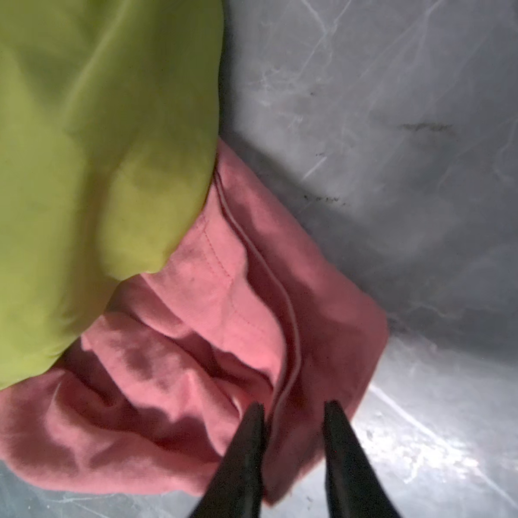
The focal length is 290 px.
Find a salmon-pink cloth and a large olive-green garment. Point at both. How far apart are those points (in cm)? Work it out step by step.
Salmon-pink cloth: at (167, 402), depth ≈ 12.8 cm
Large olive-green garment: at (38, 112), depth ≈ 7.7 cm
Offset in the image plane ≈ 9.8 cm
Depth offset = 12.8 - 7.7 = 5.1 cm
Straight-line distance = sqrt(offset in the image plane^2 + depth offset^2) = sqrt(9.8^2 + 5.1^2) = 11.0 cm
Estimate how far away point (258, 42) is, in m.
0.12
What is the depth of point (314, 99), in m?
0.12
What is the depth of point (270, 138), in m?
0.13
